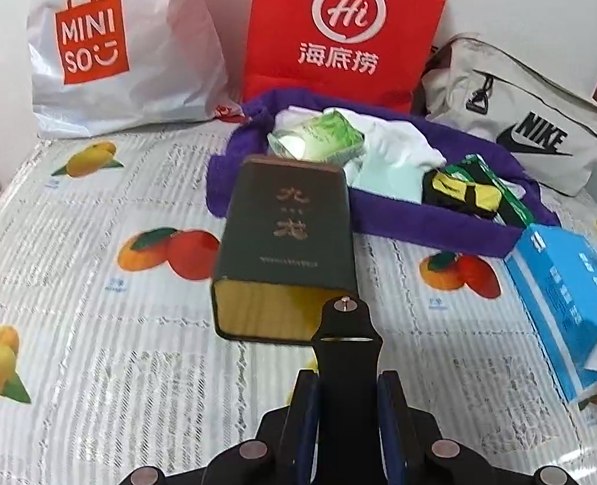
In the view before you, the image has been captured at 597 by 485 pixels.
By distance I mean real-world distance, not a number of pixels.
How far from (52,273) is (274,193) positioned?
18.9 centimetres

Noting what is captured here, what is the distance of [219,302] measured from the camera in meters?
0.19

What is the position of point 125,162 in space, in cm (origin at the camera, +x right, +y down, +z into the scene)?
(-18.5, -8.9, 34.5)

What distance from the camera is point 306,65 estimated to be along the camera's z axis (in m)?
0.41

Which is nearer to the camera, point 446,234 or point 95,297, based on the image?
point 95,297

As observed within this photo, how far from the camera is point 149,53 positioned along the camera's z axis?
1.006 feet

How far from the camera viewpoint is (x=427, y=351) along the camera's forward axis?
9.15 inches

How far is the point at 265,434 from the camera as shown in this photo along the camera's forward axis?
0.285 ft

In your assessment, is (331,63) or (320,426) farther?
(331,63)

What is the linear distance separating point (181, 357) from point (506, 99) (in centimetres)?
50.8

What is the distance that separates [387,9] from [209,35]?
0.21m

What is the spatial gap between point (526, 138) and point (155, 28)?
0.49 m

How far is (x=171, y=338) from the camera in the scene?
0.22 metres

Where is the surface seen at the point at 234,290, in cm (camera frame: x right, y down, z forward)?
(-3.4, 2.5, 18.6)

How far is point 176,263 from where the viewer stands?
0.26 metres

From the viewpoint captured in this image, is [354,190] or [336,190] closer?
[336,190]

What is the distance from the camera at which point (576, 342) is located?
205 millimetres

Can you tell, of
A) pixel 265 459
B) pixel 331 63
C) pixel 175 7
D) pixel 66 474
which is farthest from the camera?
pixel 331 63

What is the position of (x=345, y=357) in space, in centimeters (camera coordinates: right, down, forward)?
(1.7, 4.2, 12.6)

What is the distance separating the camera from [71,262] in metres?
0.25

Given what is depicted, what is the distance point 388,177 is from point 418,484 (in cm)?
30.2

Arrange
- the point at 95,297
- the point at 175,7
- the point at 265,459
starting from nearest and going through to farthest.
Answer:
the point at 265,459 < the point at 95,297 < the point at 175,7

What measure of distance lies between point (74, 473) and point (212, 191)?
228 mm
